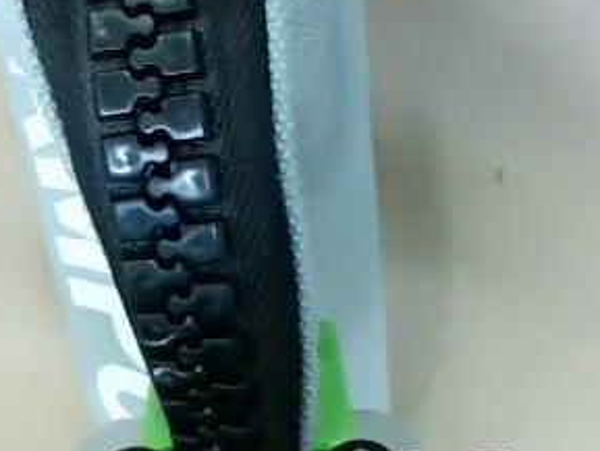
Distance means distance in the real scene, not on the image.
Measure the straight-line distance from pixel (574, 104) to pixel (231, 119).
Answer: 5.4 inches
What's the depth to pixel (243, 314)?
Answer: 3.8 inches
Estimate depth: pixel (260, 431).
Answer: 4.0 inches
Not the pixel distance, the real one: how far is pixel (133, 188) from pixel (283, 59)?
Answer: 0.9 inches
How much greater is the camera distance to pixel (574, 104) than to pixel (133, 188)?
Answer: 4.2 inches
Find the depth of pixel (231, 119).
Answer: 3.5 inches
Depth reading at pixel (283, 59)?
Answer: 3.5 inches
